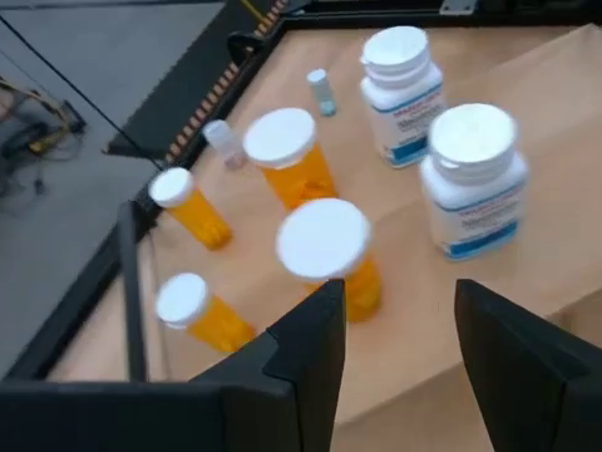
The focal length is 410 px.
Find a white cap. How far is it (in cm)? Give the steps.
Position in the image: (326, 230)
Edge pixels: (290, 272), (355, 207)
Size in pixels = sqrt((355 - 290)^2 + (272 - 207)^2) = 92 px
Actual size: about 4.4 cm
Distance from the camera = focal length * actual size / size in pixels = 410 * 4.4 / 92 = 19.6 cm
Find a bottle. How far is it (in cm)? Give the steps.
Position in the image: (401, 82)
Edge pixels: (367, 105), (441, 84)
Size in pixels = sqrt((441 - 367)^2 + (105 - 84)^2) = 77 px
Actual size: about 4.8 cm
Distance from the camera = focal length * actual size / size in pixels = 410 * 4.8 / 77 = 25.6 cm
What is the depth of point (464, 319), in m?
0.10
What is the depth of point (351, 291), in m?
0.21
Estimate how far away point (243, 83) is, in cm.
65.5
